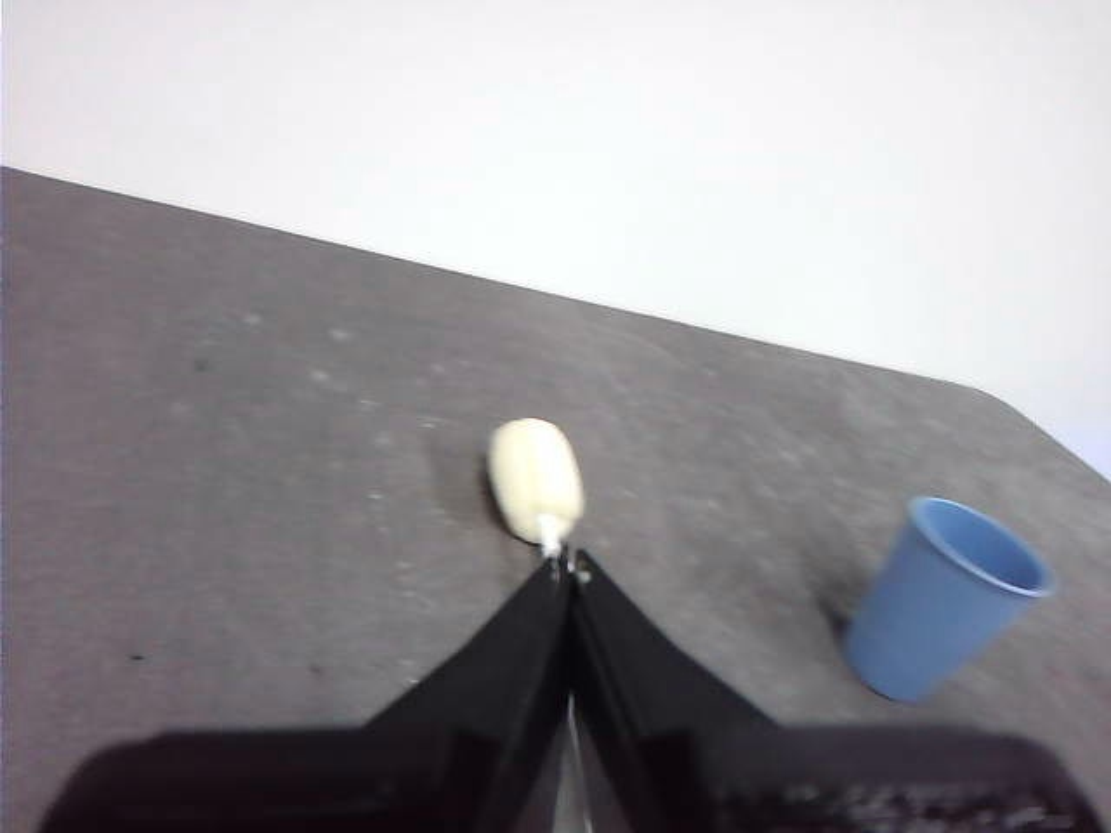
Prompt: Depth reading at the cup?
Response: 445 mm

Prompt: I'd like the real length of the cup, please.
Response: 130 mm

